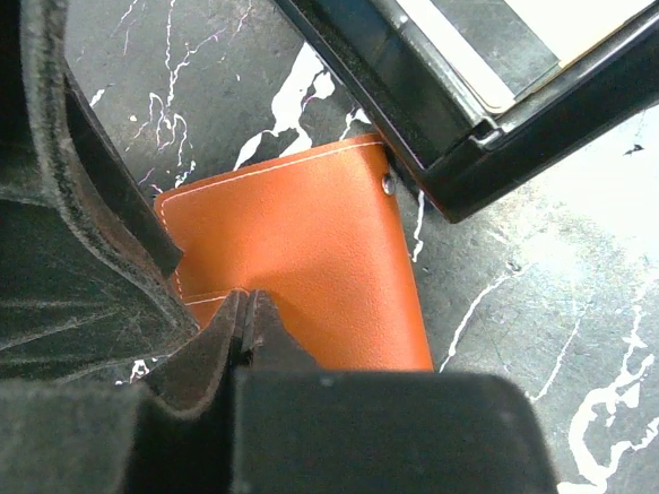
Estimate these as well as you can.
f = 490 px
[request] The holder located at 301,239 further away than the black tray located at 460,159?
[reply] yes
